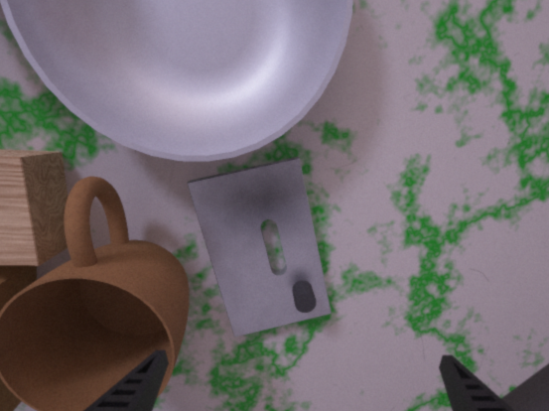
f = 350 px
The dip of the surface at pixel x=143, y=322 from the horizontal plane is 0°.
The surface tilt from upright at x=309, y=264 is 90°.
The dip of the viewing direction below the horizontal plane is 78°.
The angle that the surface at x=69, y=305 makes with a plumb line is 9°.
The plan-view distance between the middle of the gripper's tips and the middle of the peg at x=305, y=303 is 37mm.
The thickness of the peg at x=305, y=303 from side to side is 14mm.
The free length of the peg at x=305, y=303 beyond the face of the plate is 20mm.
